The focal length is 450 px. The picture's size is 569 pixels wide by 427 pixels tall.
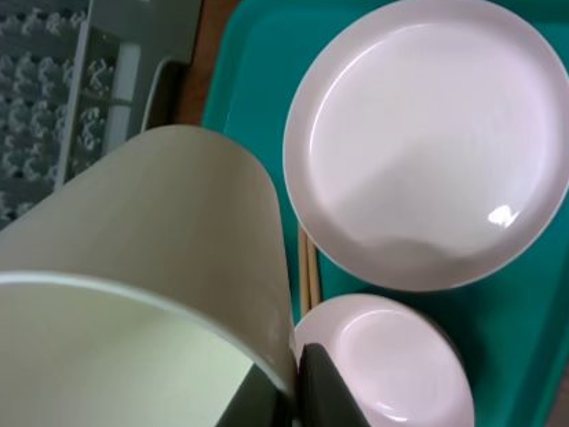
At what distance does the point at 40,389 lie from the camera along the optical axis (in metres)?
0.11

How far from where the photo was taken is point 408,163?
296 millimetres

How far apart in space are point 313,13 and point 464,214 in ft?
0.63

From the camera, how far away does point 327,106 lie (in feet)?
1.07

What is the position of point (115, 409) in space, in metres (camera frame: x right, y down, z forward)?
(-0.044, 0.051, 0.118)

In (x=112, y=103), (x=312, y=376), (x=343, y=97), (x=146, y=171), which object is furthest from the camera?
(x=112, y=103)

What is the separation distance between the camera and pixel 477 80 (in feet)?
0.89

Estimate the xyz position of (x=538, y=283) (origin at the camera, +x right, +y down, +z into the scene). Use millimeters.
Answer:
(147, 40, 256)

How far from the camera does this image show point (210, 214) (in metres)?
0.09

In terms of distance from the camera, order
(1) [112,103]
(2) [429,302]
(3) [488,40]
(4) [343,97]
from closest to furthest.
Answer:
(3) [488,40], (2) [429,302], (4) [343,97], (1) [112,103]

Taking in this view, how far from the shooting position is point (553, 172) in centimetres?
23.9

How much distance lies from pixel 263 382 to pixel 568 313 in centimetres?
23.2

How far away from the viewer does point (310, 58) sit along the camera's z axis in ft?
1.13

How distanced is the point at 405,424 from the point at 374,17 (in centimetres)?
26.6

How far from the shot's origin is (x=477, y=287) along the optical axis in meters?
0.27

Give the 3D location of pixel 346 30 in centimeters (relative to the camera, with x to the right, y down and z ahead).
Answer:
(4.3, -12.6, 30.5)

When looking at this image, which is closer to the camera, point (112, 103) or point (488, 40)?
point (488, 40)

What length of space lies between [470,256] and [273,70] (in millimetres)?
210

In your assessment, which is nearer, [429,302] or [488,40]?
[488,40]

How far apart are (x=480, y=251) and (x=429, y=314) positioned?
0.182 feet

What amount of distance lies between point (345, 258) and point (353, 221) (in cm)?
2.8

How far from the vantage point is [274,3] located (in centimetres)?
36.1
